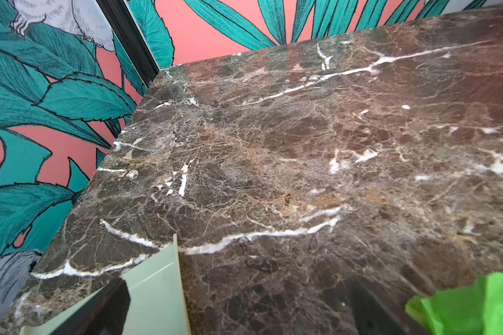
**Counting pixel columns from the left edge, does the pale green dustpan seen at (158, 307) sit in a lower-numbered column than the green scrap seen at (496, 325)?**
yes

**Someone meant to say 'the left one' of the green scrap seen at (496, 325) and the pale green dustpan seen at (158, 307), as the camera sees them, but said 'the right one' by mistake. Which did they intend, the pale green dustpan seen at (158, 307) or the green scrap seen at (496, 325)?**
the pale green dustpan

